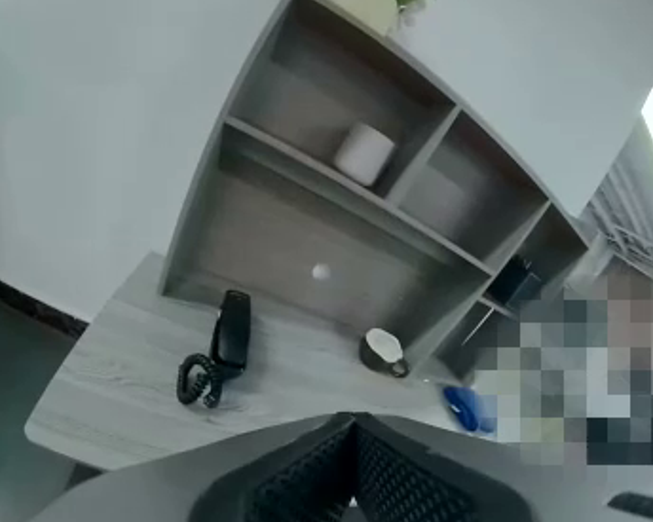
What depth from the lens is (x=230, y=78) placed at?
48.2 cm

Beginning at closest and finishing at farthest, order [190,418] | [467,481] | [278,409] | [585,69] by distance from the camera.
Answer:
[467,481] → [190,418] → [278,409] → [585,69]

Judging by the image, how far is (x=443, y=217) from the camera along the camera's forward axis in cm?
65.2

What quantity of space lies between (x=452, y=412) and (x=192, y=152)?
859 mm

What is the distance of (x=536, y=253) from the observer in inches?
28.31

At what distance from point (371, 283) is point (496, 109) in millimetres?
525

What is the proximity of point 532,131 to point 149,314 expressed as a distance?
0.93 m

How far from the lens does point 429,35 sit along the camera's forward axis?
19.04 inches

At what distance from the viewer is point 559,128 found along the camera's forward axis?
1.915ft

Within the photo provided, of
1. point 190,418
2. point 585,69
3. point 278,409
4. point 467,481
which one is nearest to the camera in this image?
point 467,481

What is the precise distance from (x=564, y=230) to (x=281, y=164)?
2.393 feet

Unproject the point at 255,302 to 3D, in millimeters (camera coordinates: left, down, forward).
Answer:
(163, 95, 644)

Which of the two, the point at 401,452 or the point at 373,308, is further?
the point at 373,308

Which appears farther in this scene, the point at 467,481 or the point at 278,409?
the point at 278,409

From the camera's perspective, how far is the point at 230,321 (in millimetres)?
456

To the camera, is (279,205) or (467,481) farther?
(279,205)

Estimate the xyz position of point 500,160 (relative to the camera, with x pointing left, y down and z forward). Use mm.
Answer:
(-364, -218, 529)

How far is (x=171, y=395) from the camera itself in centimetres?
35.6

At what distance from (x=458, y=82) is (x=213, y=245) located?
64.6cm

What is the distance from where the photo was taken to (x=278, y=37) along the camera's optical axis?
1.360 ft

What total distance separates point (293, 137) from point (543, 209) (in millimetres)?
552

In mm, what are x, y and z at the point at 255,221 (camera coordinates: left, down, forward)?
(153, -86, 609)

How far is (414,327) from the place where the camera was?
75.7cm
